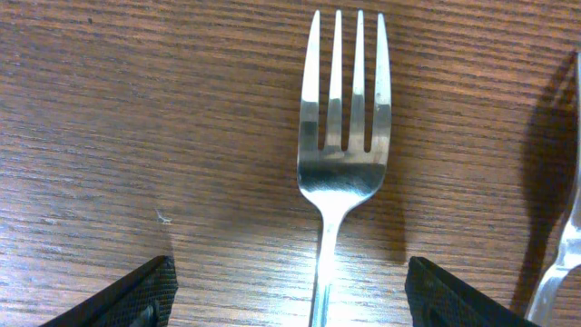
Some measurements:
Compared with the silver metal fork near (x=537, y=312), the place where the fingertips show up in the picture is higher.
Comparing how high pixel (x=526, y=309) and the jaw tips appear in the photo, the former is lower.
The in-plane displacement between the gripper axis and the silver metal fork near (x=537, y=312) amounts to 9 centimeters right and 2 centimeters down.
